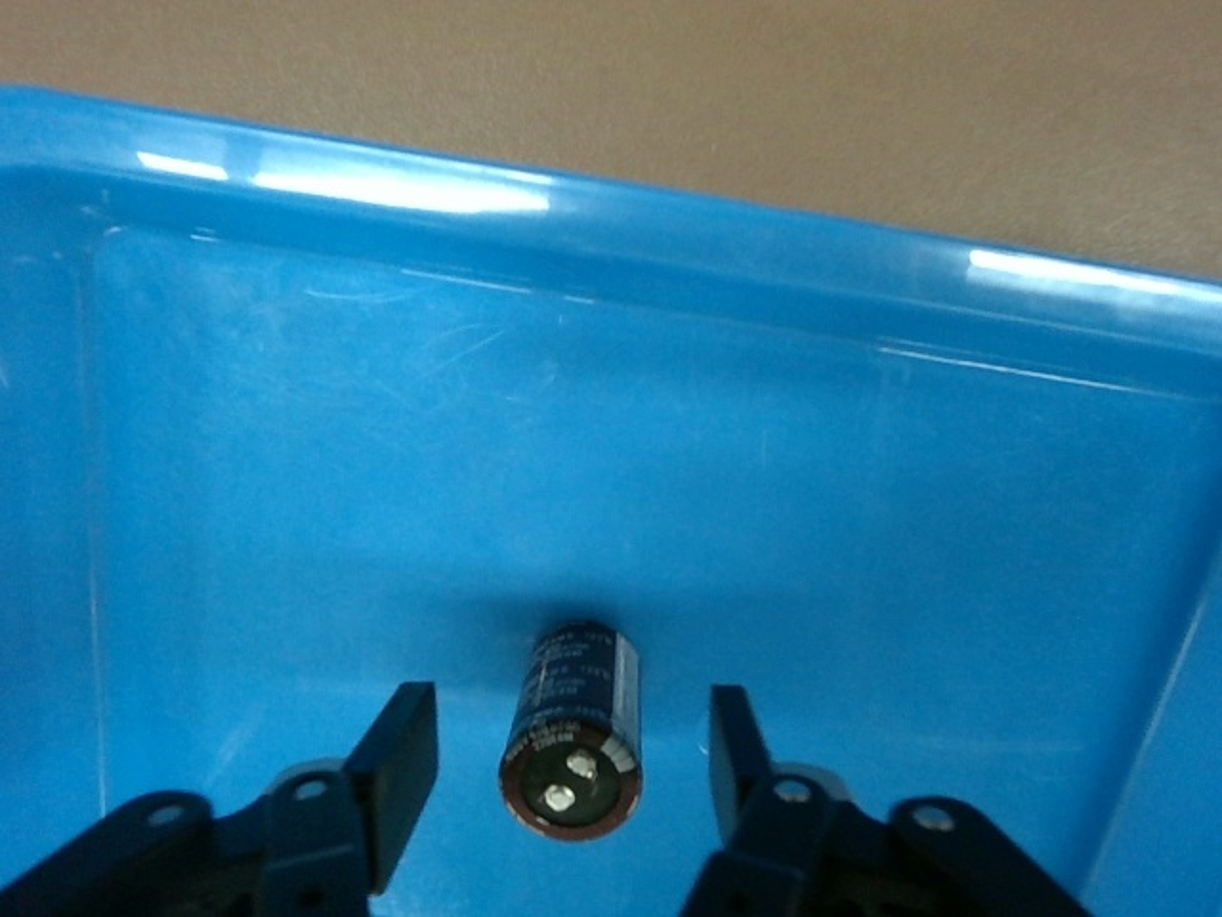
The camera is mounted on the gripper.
[request] What does the capacitor @ (573, 728) measure across?
[reply] Around 1 inch
[request] hey which is further back, the capacitor @ (573, 728) or the blue tray @ (764, 495)
[reply] The blue tray
[request] The capacitor @ (573, 728) length?
[reply] Around 2 inches
